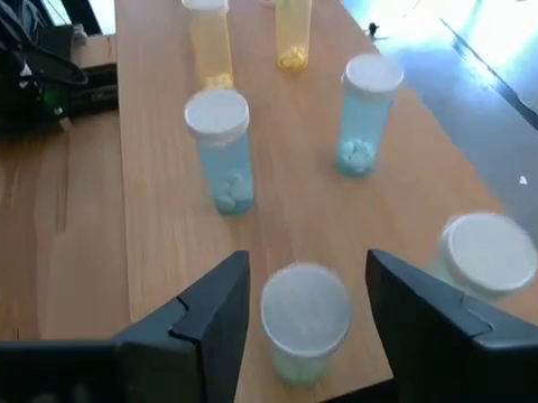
the pale blue-green bottle at (305, 319) horizontal offset from tool tip (cm):
left by 0.4
